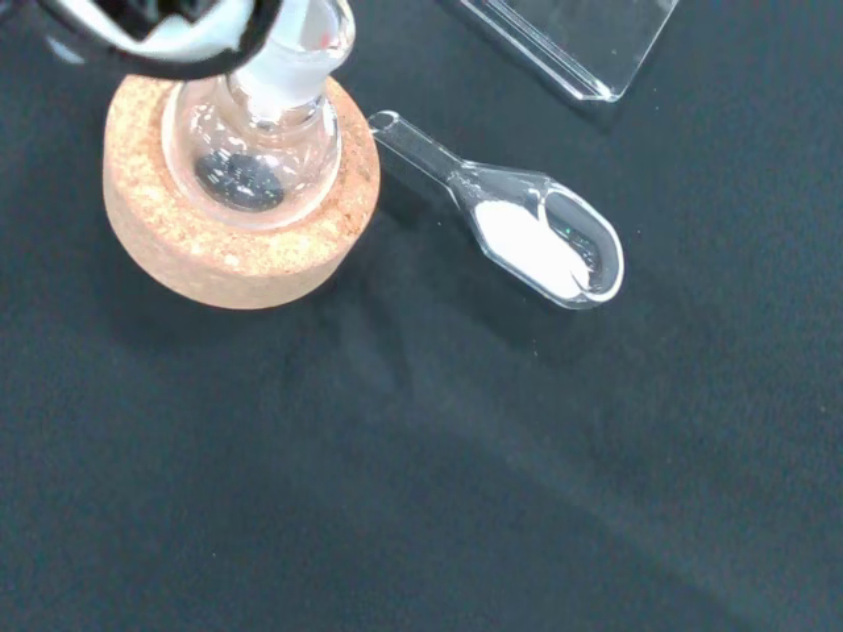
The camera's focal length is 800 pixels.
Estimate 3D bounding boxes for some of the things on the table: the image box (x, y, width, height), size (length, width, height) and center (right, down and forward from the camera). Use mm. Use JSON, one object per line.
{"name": "round cork stand", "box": [103, 76, 276, 233], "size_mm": [77, 62, 30], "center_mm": [-53, -35, 244]}

